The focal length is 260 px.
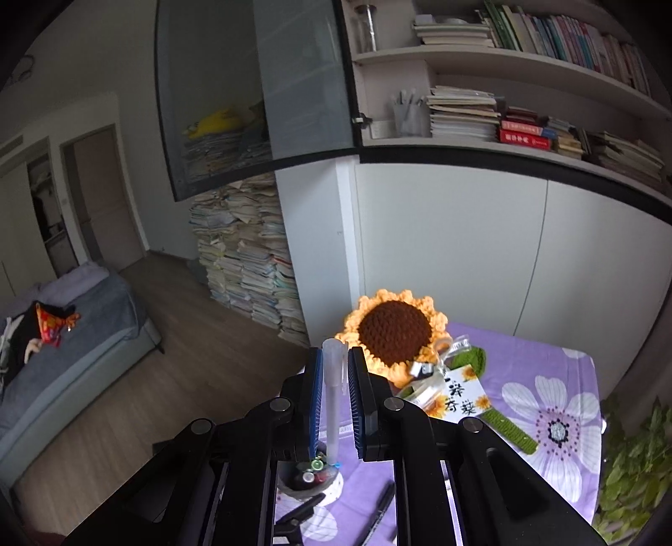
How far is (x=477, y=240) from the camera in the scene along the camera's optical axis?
1.930ft

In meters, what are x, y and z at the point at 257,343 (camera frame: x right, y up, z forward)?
(-0.401, -0.293, 1.296)

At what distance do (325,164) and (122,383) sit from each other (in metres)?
1.535

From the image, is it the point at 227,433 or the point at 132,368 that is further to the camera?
the point at 132,368

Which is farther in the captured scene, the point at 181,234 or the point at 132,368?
the point at 181,234

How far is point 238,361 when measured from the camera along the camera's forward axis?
1.196 m

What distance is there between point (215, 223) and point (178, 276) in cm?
129.5

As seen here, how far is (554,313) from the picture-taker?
53.6 centimetres

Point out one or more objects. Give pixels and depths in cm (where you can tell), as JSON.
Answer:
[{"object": "translucent pen", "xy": [333, 395]}, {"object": "holder", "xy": [313, 475], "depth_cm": 19.4}, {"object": "black marker", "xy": [380, 517]}, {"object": "printed card", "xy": [460, 397], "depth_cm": 33.4}]

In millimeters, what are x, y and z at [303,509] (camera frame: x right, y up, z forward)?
(-29, -211, 177)

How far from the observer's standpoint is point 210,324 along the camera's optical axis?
1.467m

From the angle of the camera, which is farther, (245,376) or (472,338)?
(245,376)

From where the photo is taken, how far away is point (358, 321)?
486 millimetres

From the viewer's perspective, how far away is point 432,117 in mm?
532

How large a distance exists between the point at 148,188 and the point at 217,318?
2026 mm

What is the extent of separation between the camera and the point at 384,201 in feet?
2.235

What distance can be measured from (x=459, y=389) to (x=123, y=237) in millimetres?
3949

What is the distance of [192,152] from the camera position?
31.7 centimetres
